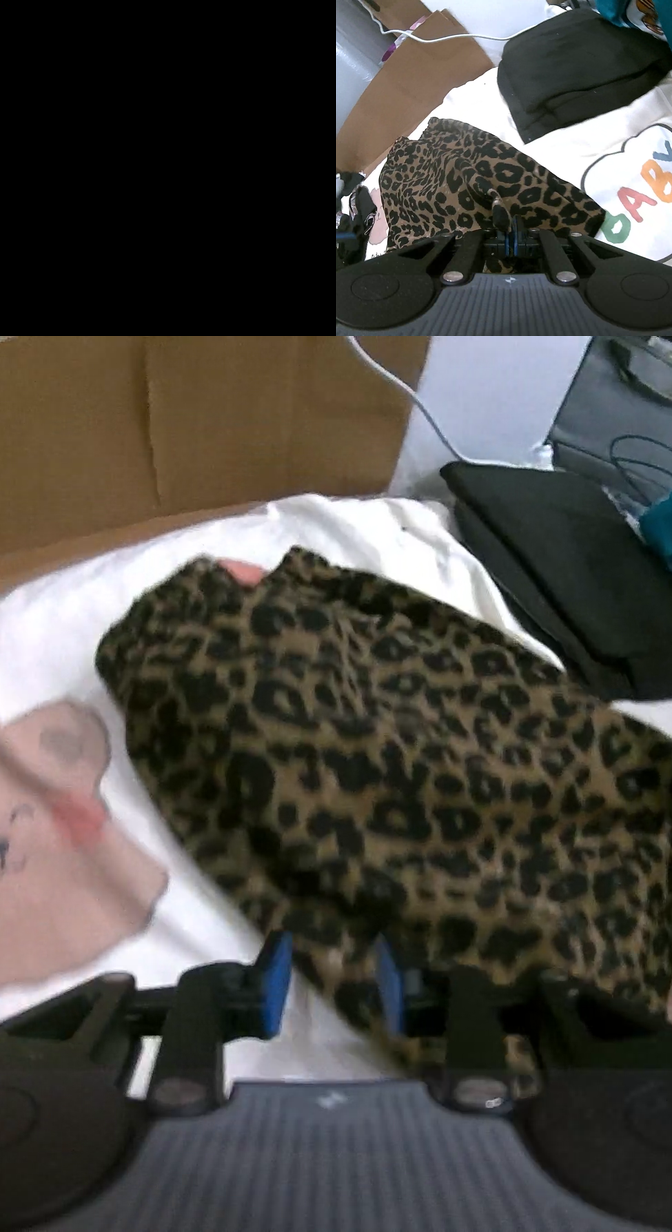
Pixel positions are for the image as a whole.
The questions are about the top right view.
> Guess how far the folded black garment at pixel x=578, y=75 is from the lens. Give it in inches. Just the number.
8.8
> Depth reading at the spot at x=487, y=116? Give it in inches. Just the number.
13.0
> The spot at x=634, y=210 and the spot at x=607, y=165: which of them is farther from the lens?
spot at x=607, y=165
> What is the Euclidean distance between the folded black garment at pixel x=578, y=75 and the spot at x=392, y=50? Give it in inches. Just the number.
20.7
